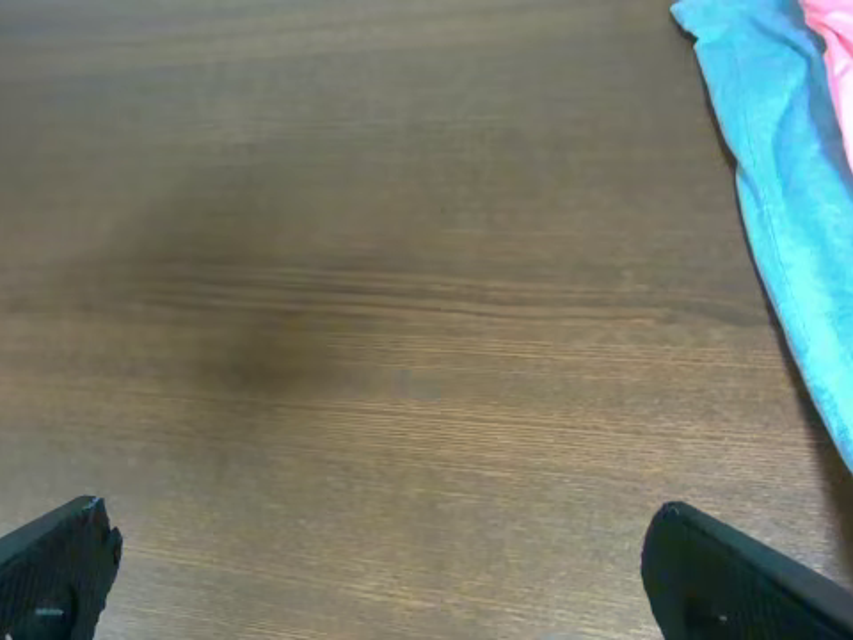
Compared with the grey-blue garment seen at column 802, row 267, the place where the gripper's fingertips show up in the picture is lower.
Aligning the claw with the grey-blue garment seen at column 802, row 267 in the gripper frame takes 26 centimeters right and 5 centimeters down.
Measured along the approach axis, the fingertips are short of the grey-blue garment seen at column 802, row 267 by 26 centimeters.
